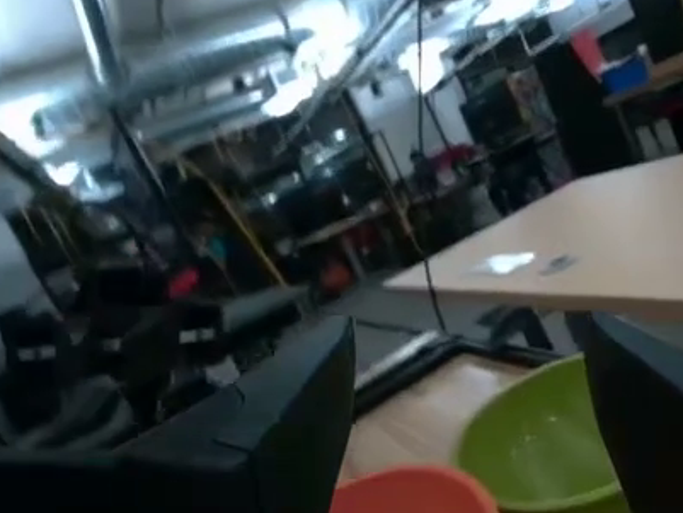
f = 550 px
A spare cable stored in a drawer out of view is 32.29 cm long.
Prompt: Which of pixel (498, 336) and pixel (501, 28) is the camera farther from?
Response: Pixel (501, 28).

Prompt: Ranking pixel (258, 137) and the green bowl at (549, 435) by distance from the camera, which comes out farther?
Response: The more distant is pixel (258, 137).

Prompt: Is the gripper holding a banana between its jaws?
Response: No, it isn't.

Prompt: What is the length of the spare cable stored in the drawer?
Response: The spare cable is 32.29 cm long.

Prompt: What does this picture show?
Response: A tilted, blurry view of a cluttered workshop, with dark gripper jaws in front of a green bowl and an orange-red rounded item, and a light wooden table beyond.

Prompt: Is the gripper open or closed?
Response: The gripper is open.

